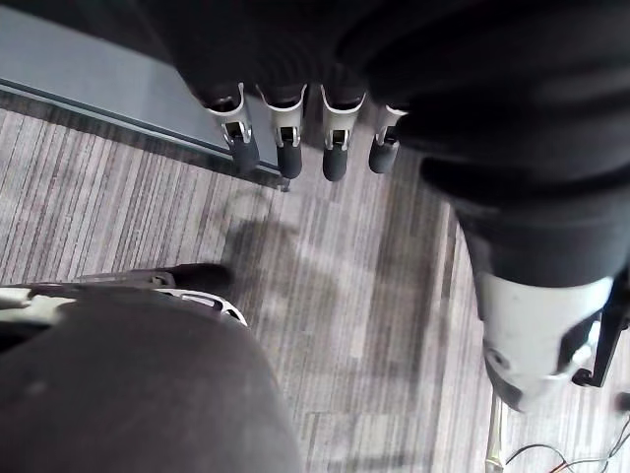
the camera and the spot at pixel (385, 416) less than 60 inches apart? Yes.
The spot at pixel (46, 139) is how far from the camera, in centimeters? Approx. 49.5 centimeters.
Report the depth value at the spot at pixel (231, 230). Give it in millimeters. Approx. 592 millimeters.
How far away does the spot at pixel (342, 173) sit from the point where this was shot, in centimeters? Approx. 17.9 centimeters.
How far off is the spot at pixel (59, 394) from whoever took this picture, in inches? Approx. 2.8 inches.
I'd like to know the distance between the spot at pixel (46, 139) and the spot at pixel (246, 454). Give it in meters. Approx. 0.646 meters.
